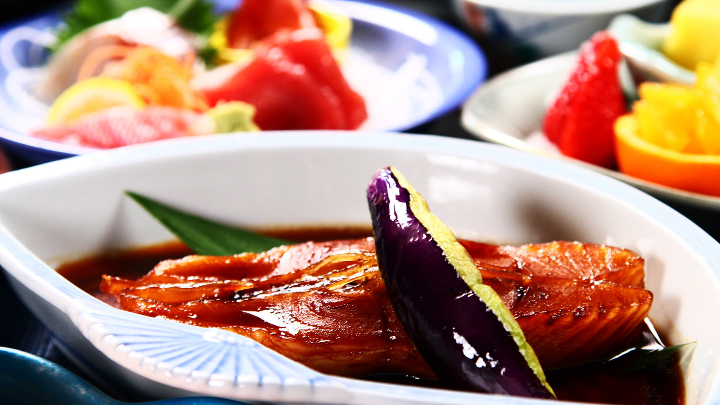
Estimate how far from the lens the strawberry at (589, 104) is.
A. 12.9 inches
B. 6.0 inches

A. 12.9 inches

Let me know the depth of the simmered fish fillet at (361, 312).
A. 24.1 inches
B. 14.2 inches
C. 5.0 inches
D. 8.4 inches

D. 8.4 inches

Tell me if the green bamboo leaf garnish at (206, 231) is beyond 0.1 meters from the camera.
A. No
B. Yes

B. Yes

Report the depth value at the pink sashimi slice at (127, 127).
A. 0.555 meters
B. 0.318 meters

B. 0.318 meters

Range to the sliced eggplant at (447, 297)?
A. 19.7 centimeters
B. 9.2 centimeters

A. 19.7 centimeters

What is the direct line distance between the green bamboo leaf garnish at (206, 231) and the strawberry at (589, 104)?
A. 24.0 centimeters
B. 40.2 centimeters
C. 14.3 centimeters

C. 14.3 centimeters

